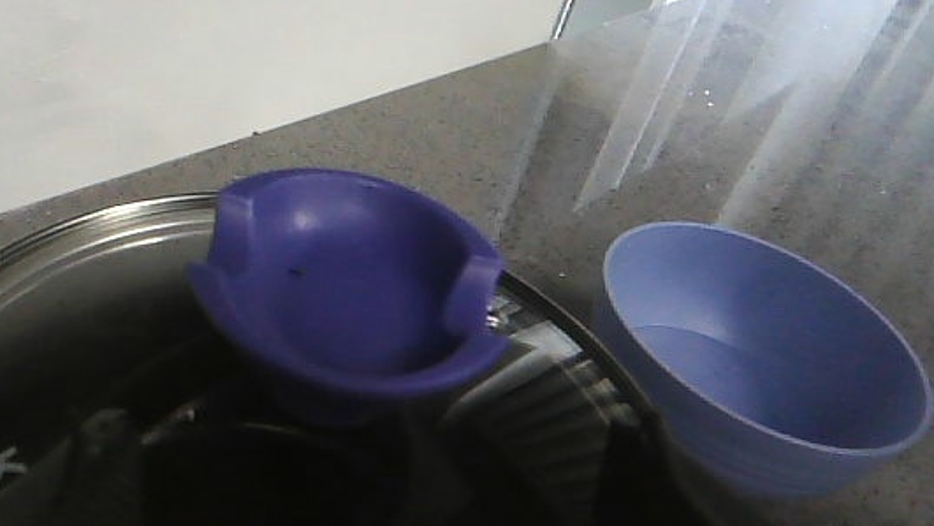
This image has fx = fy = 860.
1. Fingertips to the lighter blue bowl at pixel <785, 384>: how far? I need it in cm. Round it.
38
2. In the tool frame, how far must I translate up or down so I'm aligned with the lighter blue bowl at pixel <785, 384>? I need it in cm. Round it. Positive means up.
-15
